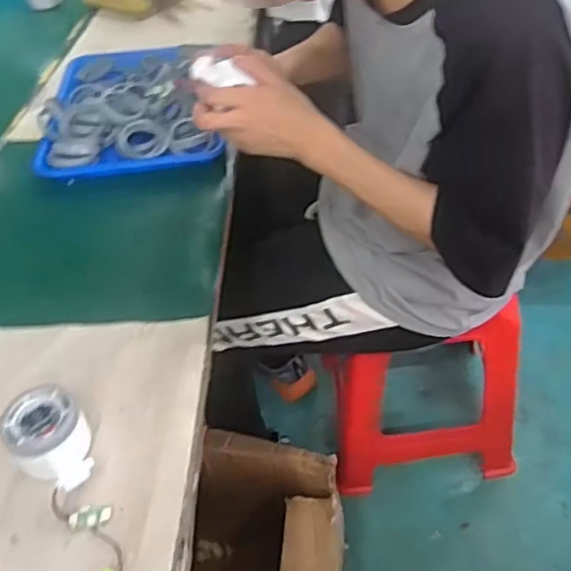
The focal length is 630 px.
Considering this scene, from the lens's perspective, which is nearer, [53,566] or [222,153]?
[53,566]

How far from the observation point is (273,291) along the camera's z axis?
35.69 inches

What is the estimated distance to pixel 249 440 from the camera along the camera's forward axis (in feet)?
3.491

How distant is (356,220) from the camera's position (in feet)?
2.769

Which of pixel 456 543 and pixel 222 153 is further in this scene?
pixel 456 543

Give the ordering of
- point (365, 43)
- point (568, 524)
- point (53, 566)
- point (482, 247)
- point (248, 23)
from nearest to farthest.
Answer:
point (53, 566) → point (482, 247) → point (365, 43) → point (248, 23) → point (568, 524)

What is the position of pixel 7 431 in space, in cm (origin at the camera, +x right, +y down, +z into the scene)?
(-21.5, 11.0, 51.7)

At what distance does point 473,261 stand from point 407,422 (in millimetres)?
827

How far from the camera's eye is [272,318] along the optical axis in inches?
35.37

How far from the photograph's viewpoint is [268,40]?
1250 millimetres

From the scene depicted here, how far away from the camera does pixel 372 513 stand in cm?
129.9

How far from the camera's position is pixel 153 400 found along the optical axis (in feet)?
1.926

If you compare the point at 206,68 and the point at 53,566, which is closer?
the point at 53,566

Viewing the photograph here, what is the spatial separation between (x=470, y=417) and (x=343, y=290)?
0.640m

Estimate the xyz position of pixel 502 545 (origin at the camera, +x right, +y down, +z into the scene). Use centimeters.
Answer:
(41.8, 49.0, 124.3)

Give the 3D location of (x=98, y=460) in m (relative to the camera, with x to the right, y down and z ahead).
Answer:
(-0.153, 0.141, 0.548)

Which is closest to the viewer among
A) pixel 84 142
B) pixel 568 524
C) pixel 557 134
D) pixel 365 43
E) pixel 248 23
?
pixel 557 134

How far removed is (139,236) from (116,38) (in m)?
0.586

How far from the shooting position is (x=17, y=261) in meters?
0.759

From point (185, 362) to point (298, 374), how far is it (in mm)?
850

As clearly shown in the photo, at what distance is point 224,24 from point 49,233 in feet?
1.944

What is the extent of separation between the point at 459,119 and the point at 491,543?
0.950 m

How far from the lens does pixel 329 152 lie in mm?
702
